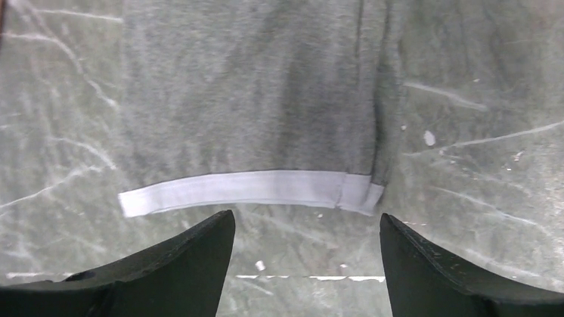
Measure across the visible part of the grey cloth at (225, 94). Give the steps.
Real span ≈ 18.0 cm
Opposite edges: (123, 94), (401, 94)
Span in the image = 401 − 123 = 278 px
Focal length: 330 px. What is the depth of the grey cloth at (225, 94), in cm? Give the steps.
Distance = focal length × real span / span in the image = 330 × 18.0 / 278 = 21.4 cm
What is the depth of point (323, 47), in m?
0.192
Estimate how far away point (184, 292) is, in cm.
9.7
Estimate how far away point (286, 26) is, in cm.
19.6
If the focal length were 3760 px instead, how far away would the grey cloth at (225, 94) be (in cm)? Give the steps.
Distance = focal length × real span / span in the image = 3760 × 18.0 / 278 = 243.5 cm
